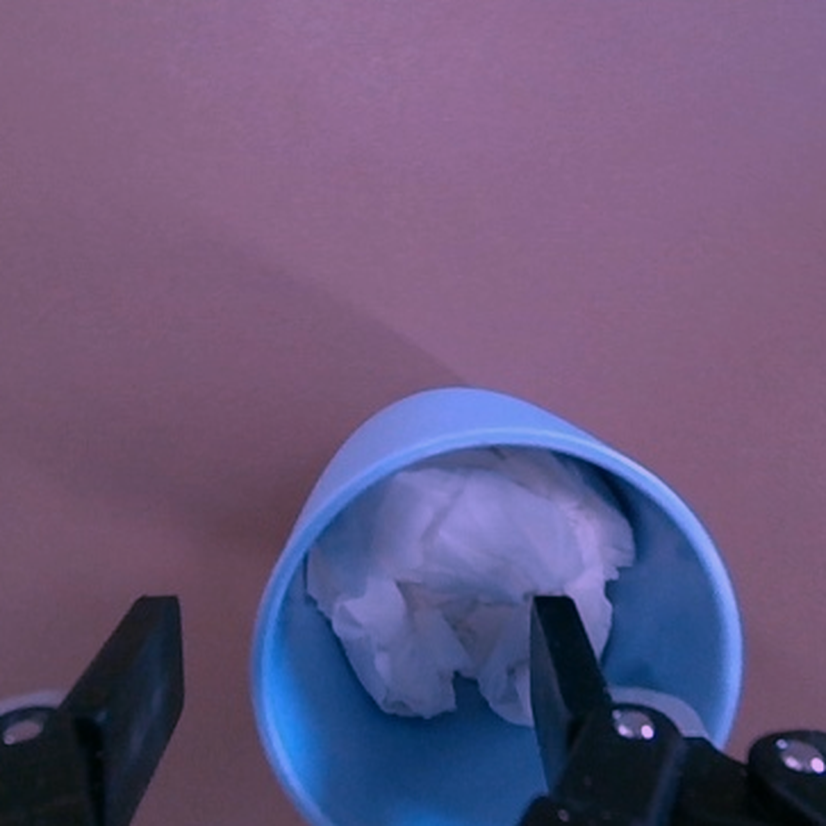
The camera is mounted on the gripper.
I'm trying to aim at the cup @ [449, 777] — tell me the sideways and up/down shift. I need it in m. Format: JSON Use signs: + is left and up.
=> {"left_m": -0.018, "up_m": -0.032}
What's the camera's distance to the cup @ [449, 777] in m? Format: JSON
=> {"value_m": 0.173}
